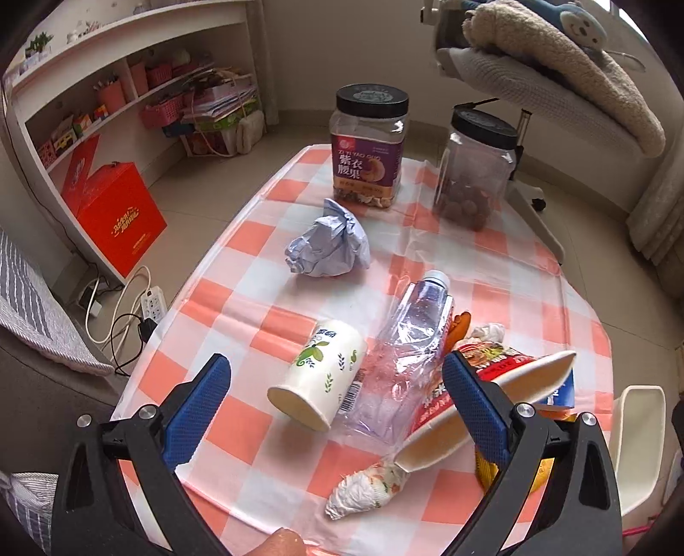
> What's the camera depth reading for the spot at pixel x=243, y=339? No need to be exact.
27 cm
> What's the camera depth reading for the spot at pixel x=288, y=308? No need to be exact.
29 cm
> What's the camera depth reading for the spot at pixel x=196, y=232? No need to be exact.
75 cm
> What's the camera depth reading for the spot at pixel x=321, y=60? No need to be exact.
85 cm
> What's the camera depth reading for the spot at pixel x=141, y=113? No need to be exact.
75 cm
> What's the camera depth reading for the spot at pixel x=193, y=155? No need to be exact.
108 cm
